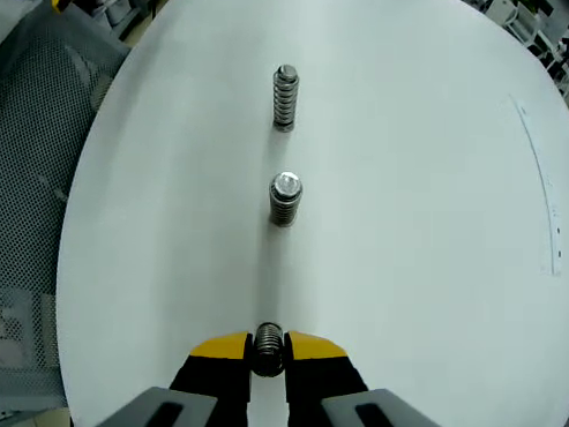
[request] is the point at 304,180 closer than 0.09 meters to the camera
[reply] No.
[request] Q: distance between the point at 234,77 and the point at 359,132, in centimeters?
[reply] Approximately 12.3 centimeters.
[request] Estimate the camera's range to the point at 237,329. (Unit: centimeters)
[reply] Approximately 14.6 centimeters.
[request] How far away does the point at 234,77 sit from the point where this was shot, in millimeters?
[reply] Approximately 199 millimeters.
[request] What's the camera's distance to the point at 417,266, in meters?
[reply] Approximately 0.161 meters.
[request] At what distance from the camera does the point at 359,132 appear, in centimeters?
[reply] Approximately 18.8 centimeters.
